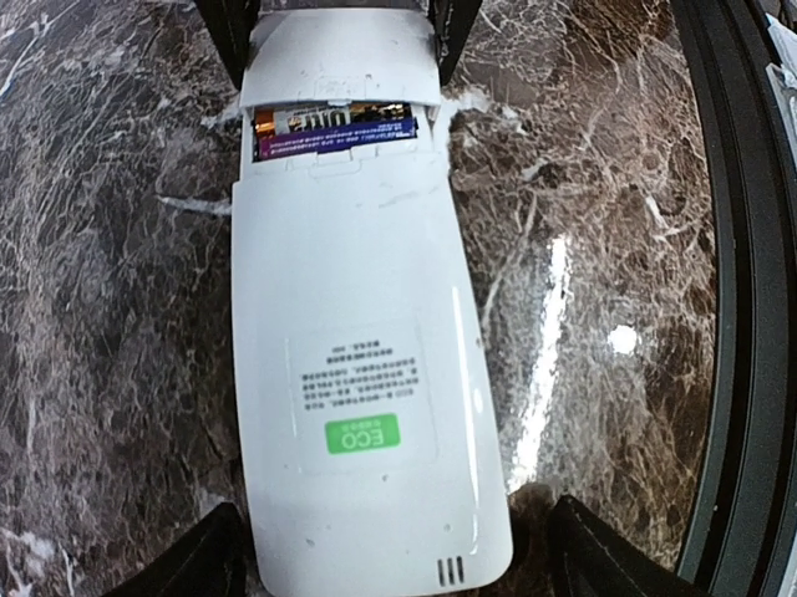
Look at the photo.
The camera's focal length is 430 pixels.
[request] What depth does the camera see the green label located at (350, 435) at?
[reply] About 3.3 inches.
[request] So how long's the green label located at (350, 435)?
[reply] About 0.6 inches.
